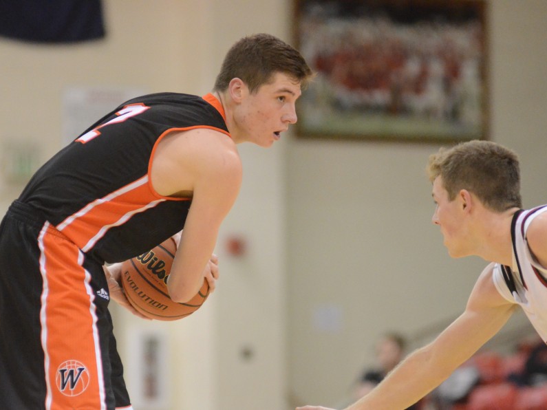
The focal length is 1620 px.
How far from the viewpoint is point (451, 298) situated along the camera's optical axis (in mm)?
21105

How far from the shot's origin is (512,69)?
21.9 metres

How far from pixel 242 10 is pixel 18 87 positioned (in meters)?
2.76

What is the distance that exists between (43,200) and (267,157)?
45.1 feet

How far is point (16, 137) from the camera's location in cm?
1872

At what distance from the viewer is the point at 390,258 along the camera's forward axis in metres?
20.8

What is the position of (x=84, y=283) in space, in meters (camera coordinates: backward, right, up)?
(-5.21, -0.61, -0.25)

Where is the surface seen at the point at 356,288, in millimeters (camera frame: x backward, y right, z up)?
(-20490, 1053, -1057)

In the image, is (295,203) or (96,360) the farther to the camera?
(295,203)

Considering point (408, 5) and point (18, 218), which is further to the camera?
point (408, 5)

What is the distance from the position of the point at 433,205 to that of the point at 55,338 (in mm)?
16698

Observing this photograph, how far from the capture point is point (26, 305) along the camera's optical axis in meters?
5.12

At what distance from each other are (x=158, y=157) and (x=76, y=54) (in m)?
14.1

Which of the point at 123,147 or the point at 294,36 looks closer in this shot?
the point at 123,147

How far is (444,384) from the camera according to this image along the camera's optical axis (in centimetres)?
1726

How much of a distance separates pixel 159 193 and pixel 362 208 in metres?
15.4

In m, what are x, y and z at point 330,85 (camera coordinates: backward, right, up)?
(-20.55, 0.72, 1.51)

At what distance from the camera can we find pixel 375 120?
2090 cm

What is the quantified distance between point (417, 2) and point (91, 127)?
629 inches

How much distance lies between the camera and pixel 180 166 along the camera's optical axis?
5.26 metres

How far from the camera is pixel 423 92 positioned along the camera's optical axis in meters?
21.2
